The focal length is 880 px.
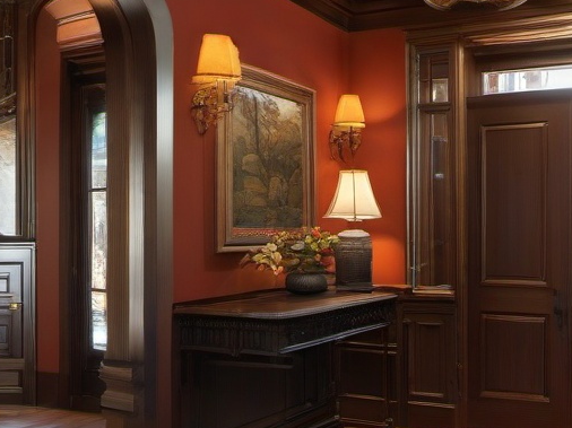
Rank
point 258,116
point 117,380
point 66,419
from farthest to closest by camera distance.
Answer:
point 66,419 > point 258,116 > point 117,380

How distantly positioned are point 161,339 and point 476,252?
2.56 meters

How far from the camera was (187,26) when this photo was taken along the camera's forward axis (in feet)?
16.0

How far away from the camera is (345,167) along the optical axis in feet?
21.0

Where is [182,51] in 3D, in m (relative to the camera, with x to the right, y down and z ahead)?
(-0.55, -0.86, 4.83)

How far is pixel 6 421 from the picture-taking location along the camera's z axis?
6.45 m

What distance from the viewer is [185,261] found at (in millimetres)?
4794

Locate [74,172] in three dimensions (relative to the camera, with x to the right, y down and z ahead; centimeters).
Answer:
(-166, -32, 705)

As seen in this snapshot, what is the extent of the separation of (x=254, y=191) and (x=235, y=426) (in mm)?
1415

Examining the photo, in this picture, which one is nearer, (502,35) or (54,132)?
(502,35)

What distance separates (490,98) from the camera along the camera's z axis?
20.1 feet

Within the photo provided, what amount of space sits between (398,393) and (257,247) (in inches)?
67.6

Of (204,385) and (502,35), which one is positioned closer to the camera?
(204,385)

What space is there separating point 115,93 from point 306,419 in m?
2.43

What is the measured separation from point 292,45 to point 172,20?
4.23 feet

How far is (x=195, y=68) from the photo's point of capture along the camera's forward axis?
16.1 feet

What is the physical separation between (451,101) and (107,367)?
3036 millimetres

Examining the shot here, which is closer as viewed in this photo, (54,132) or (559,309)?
(559,309)

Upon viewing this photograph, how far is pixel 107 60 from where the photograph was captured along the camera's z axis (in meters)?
4.69

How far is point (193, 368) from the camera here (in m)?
4.76

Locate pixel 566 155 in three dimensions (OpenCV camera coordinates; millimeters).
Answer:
(1887, -393, 5855)

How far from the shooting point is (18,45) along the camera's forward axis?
7280mm

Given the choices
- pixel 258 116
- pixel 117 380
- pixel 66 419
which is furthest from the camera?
pixel 66 419
